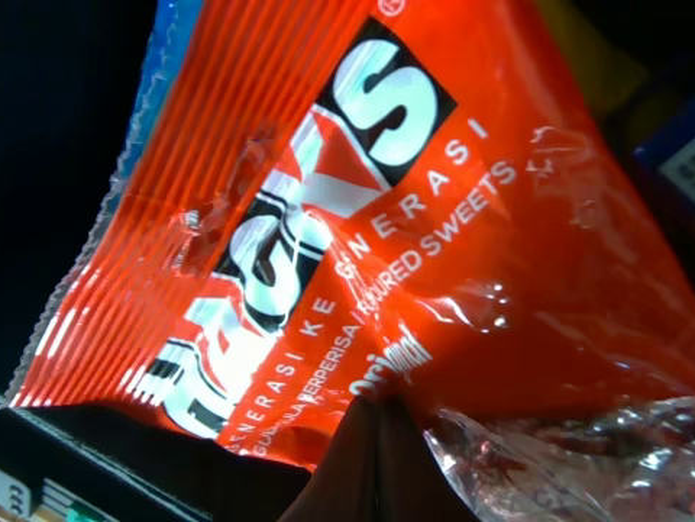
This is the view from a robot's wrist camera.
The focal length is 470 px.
Under 10 centimeters from the camera, the point at column 581, row 221? yes
Need depth of the point at column 378, row 99 from the camera. Tell me briefly. Somewhere near 6.5 centimeters.
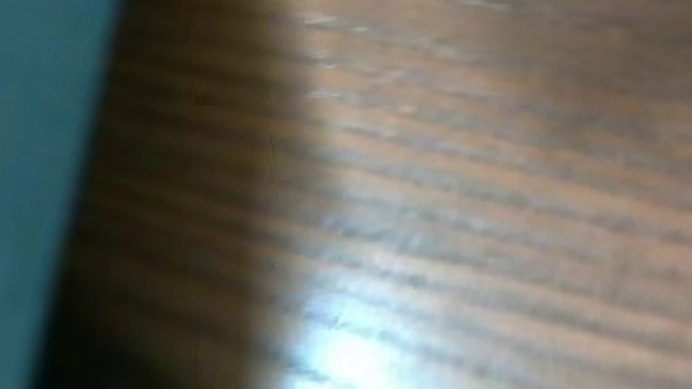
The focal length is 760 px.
Under 9 centimeters from the camera, the point at column 409, row 90? no
Need depth of the point at column 416, row 160 from the camera. Tell me briefly. Somewhere near 15.7 centimeters.
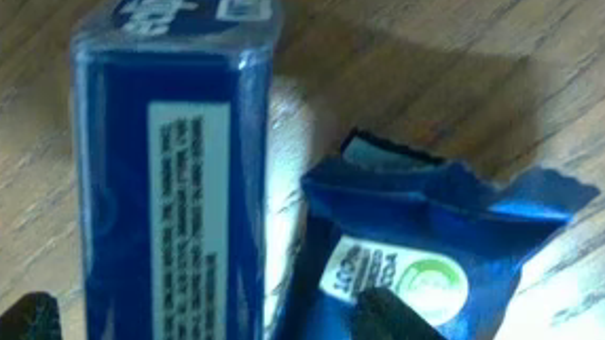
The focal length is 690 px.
Under 10 centimeters from the camera, the point at column 248, row 39? yes
Need depth of the point at column 477, row 197 from the camera. Tell me briefly. Somewhere near 9.8 centimeters.
